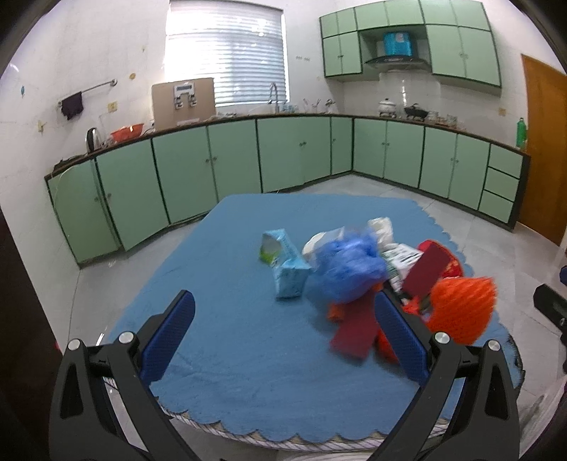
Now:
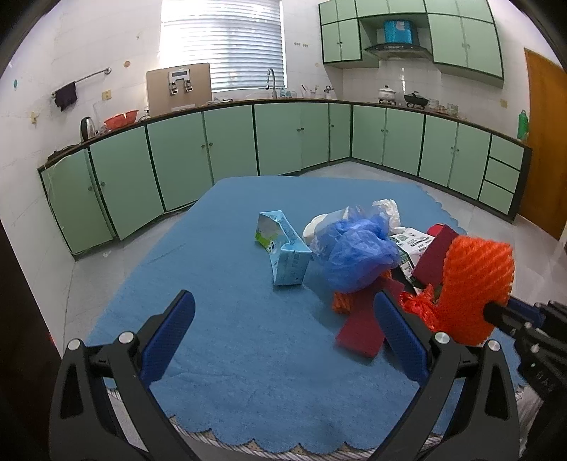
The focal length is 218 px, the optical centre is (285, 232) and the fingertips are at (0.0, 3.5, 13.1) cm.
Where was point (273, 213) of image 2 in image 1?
[276, 232]
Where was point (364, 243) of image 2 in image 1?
[355, 261]
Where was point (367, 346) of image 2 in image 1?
[357, 350]
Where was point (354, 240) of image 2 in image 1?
[346, 258]
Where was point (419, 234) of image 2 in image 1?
[409, 250]
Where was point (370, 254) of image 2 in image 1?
[359, 270]
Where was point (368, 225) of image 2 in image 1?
[358, 245]
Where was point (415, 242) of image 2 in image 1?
[404, 257]
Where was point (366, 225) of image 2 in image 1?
[357, 245]
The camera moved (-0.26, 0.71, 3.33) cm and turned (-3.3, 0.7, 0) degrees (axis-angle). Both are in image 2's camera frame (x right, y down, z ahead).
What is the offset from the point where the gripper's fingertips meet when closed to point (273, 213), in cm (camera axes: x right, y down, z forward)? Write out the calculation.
Match in image 1: (276, 232)
Lens distortion: small
Corrected for the turn = (276, 232) rotated by (3.3, -0.7, 0) degrees = (273, 219)
Parallax in y = 219 - 213 = 6 px, too small to triangulate
Estimated depth ≈ 32.6 cm
Right of the camera = (x - centre x) * depth / focal length = (273 - 285) * 32.6 / 218 = -1.8 cm
Down from the camera = (y - centre y) * depth / focal length = (213 - 232) * 32.6 / 218 = -2.8 cm
Offset = (right, down, depth) - fingertips = (-1.8, -2.8, 32.6) - (0.0, 3.5, 13.1) = (-1.8, -6.3, 19.5) cm
If I closed now, would that point be between the fingertips? no
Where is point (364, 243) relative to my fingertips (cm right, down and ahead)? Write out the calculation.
Match in image 1: (355, 261)
Lens distortion: too large to triangulate
Estimated depth ≈ 19.0 cm
Right of the camera ≈ 7.2 cm
Down from the camera ≈ 1.0 cm
Offset = (right, down, depth) - fingertips = (7.2, 1.0, 19.0) - (0.0, 3.5, 13.1) = (7.2, -2.5, 5.9) cm
If I closed now, would that point be between the fingertips? no
